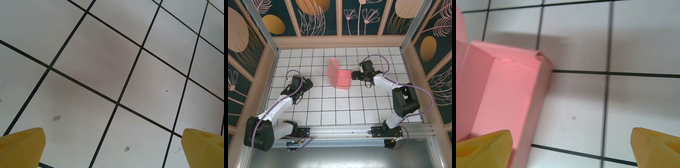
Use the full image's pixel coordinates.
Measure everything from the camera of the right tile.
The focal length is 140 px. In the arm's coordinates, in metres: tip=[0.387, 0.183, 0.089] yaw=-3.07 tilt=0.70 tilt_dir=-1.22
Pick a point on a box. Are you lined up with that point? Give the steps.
Box: pixel (508, 101)
Spot straight below the gripper: (585, 126)
Gap right in the image ≈ -0.108 m
Gap up in the image ≈ 0.034 m
Image right, in the arm's axes = (cos(yaw), sin(yaw)) = (cos(-3.07), sin(-3.07)) = (-0.997, -0.072)
Image up, in the arm's axes = (-sin(yaw), cos(yaw)) = (0.072, -0.997)
Move = gap right * image right + gap up * image up = -0.108 * (-0.997, -0.072) + 0.034 * (0.072, -0.997) = (0.110, -0.026) m
New position = tip + move = (0.387, 0.183) + (0.110, -0.026) = (0.497, 0.157) m
Distance to move = sqrt(0.110^2 + (-0.026)^2) = 0.113 m
Lined up (within 0.02 m)? 0.113 >= 0.02, so no
